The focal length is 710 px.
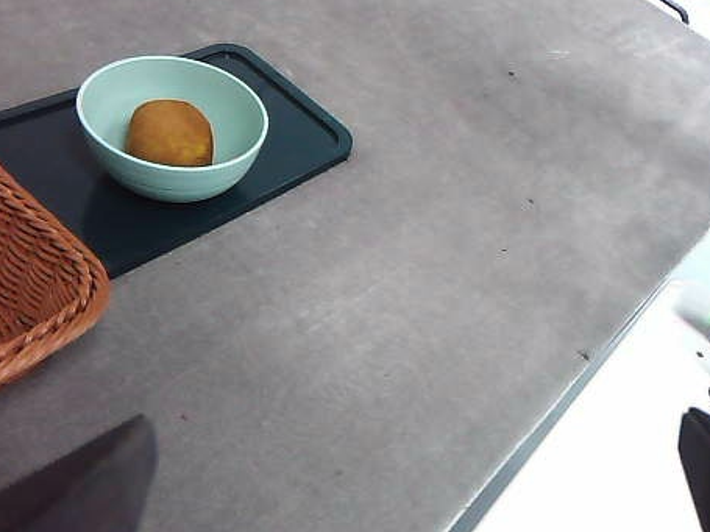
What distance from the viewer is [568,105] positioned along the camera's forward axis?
2.404 ft

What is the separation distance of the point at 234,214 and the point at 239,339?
10.9cm

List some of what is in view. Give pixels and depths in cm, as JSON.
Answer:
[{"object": "plate", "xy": [301, 136], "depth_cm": 59.2}, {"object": "mint-green bowl", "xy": [222, 167], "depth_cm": 47.5}, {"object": "orange-brown fruit", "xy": [169, 133], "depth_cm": 48.7}, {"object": "grey desk", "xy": [425, 278], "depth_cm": 52.3}]

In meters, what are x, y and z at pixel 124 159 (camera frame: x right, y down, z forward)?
(-0.143, -0.066, 0.458)

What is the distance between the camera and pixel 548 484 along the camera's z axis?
0.43m

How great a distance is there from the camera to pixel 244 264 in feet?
1.62

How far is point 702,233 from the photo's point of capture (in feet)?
2.10

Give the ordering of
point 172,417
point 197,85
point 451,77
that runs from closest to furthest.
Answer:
point 172,417 < point 197,85 < point 451,77

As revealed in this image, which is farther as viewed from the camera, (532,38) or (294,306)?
(532,38)

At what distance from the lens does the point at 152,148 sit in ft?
1.58

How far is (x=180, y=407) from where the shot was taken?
414 mm

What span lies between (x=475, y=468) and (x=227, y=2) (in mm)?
512

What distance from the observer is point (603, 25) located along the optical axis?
0.88 metres

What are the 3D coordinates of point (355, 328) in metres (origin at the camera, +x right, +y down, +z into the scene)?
(0.000, 0.042, 0.477)

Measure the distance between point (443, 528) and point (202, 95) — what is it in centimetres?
34.7

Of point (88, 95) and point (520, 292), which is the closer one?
point (88, 95)

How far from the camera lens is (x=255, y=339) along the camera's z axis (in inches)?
17.91

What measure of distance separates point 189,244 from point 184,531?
19.8 cm
